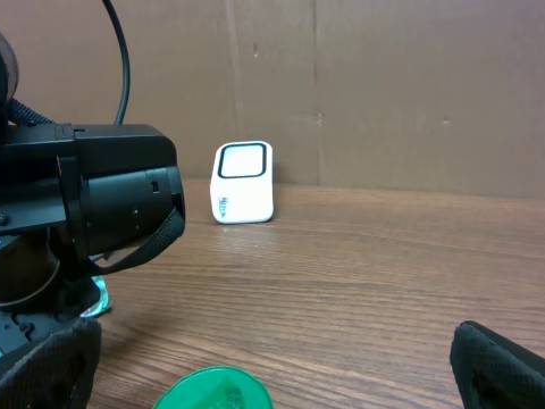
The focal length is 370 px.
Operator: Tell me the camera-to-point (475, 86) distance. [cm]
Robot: About 50.7 centimeters
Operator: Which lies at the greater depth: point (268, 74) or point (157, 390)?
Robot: Point (268, 74)
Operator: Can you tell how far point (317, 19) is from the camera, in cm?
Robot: About 54.0 centimeters
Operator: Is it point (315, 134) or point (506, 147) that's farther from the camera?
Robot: Point (315, 134)
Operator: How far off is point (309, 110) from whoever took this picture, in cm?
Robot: About 60.3 centimeters
